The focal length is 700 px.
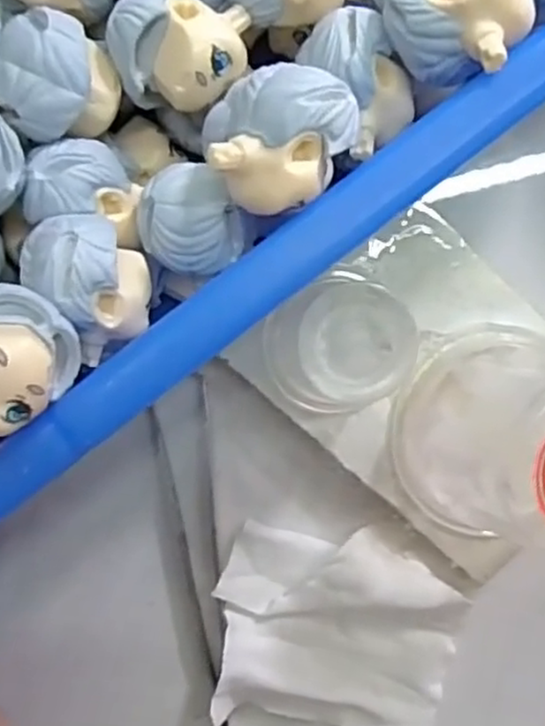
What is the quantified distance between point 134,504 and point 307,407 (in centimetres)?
5.7

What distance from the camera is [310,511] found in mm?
205

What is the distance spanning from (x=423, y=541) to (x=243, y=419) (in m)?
0.063

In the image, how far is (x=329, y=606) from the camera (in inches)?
7.80

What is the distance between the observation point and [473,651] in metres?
0.208

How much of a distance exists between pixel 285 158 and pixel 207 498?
107 millimetres

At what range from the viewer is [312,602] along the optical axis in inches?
7.79

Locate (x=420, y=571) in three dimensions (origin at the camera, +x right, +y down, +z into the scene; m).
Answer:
(0.043, 0.061, 0.199)

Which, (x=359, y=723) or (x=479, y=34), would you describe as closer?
(x=479, y=34)

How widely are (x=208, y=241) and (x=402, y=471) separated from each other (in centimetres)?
8.8

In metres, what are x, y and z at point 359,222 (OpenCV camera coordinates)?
(0.017, -0.028, 0.141)

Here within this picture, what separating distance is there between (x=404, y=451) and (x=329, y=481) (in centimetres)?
2.3

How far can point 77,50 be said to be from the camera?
0.476 ft

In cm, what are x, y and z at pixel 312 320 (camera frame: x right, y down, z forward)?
(0.9, -0.9, 15.8)

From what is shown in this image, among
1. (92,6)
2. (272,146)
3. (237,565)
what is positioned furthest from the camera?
(237,565)

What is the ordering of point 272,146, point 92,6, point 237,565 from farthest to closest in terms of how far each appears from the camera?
point 237,565
point 92,6
point 272,146

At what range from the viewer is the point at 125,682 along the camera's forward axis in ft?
0.674

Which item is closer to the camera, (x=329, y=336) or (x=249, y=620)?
(x=329, y=336)

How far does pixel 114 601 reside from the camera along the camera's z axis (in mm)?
205

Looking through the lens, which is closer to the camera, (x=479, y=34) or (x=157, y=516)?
(x=479, y=34)

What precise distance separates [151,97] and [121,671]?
15.9cm

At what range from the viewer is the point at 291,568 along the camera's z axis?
0.663 ft

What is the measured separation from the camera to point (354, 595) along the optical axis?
0.642 ft
